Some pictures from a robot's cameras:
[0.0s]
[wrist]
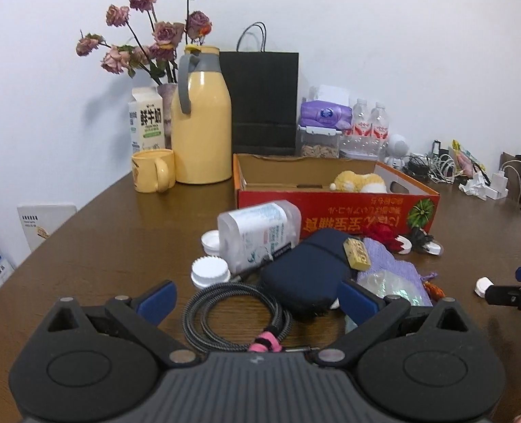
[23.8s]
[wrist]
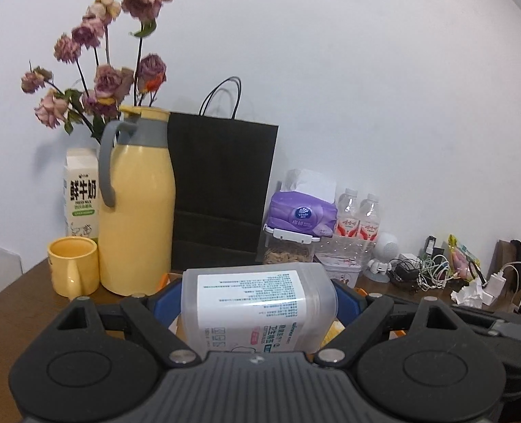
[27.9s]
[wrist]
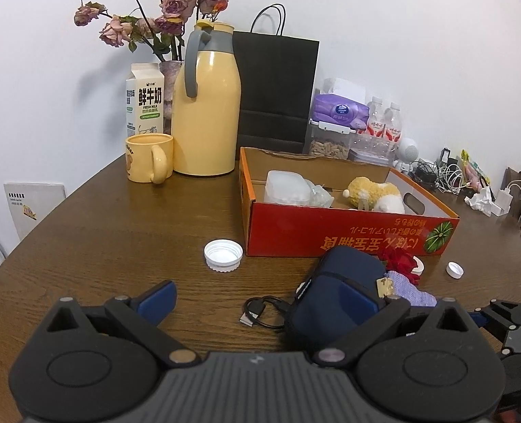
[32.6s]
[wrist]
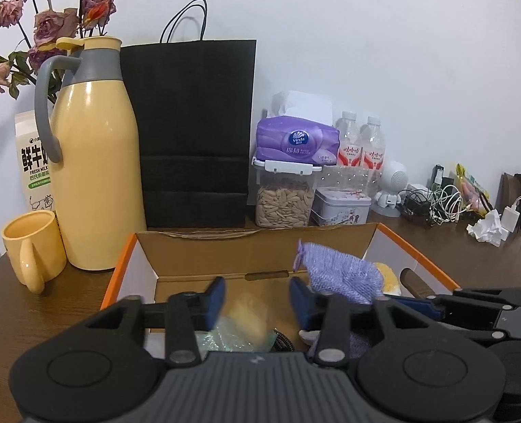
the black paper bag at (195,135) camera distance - 15.6 inches
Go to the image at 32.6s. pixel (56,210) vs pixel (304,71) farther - pixel (304,71)
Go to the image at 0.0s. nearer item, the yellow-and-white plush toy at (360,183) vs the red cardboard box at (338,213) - the red cardboard box
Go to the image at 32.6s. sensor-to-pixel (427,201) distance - 22.4 inches
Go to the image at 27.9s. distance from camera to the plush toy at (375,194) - 16.4 inches
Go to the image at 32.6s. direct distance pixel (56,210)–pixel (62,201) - 1.2 inches
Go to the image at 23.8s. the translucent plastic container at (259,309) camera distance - 4.3 inches
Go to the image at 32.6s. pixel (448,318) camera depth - 5.1 inches
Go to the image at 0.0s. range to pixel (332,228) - 12.2 inches
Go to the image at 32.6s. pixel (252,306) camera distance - 10.8 inches
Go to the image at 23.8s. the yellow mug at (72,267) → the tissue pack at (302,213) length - 16.6 inches
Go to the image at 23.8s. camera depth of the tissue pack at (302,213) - 19.6 inches
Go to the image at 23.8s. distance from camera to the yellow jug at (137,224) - 14.2 inches
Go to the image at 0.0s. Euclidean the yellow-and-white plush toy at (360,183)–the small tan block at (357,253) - 10.1 inches
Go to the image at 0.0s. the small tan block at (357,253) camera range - 9.3 inches
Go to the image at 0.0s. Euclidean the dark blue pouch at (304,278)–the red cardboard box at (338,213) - 5.8 inches
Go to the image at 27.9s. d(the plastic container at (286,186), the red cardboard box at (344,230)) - 3.4 inches
